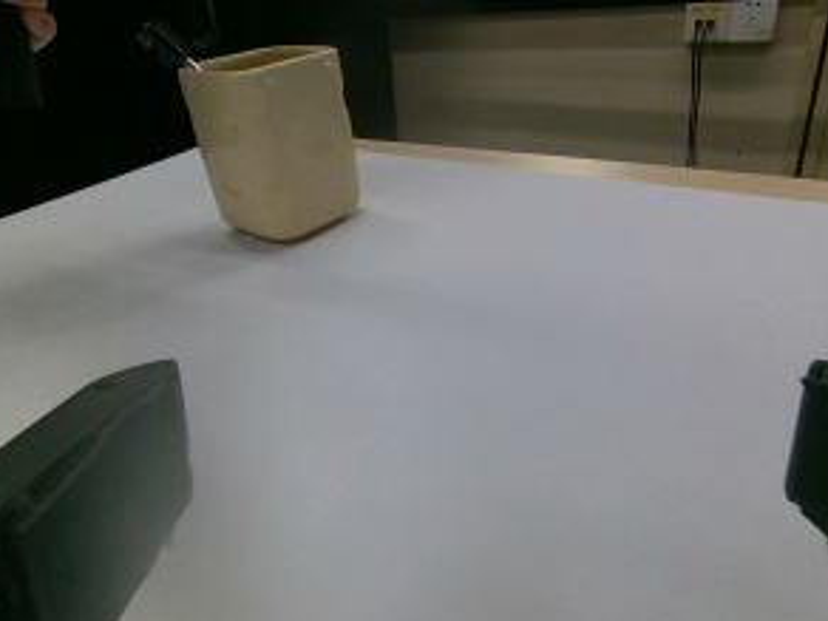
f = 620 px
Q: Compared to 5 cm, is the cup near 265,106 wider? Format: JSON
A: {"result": true}
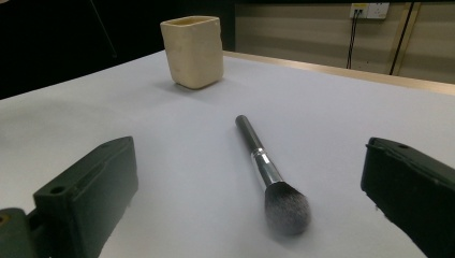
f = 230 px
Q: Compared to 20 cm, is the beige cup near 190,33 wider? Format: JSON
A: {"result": false}
